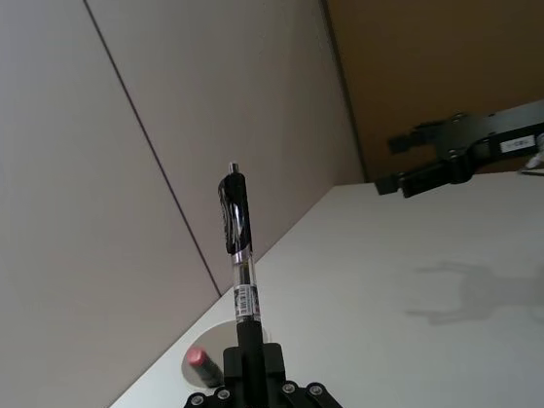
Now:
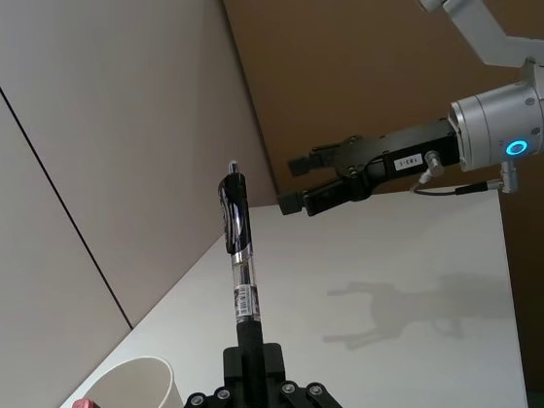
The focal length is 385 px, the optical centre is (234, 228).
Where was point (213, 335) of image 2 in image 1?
[296, 304]
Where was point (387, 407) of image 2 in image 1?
[481, 386]
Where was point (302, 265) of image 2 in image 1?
[389, 242]
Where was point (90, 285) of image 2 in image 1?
[185, 252]
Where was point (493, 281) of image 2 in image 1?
out of view
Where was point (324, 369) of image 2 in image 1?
[412, 344]
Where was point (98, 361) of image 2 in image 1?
[192, 322]
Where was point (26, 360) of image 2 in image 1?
[134, 315]
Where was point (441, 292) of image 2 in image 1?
out of view
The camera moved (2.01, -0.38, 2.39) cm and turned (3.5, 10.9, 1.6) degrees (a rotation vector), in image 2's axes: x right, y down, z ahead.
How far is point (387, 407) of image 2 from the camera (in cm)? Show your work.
In image 1: (481, 386)
Lens distortion: small
With the camera's turn undone = (481, 386) rotated by (-3.5, -10.9, -1.6) degrees = (397, 392)
Shift in y = 392 - 407 = -15 px
Pixels from centre = 392 - 228 = 164 px
Depth = (focal length * move down - pixels from centre * move ahead) / shift = (385 * (-0.38) - 164 * 2.39) / (-15) = (-146.3 - 391.96) / (-15) = -538.26 / (-15) = 35.9 cm
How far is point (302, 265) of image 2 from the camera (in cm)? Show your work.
In image 1: (389, 242)
Lens distortion: small
With the camera's turn undone = (389, 242) rotated by (-3.5, -10.9, -1.6) degrees = (310, 261)
Shift in x = 310 - 302 = 8 px, too small to triangulate
Estimated depth ≈ 63.1 cm
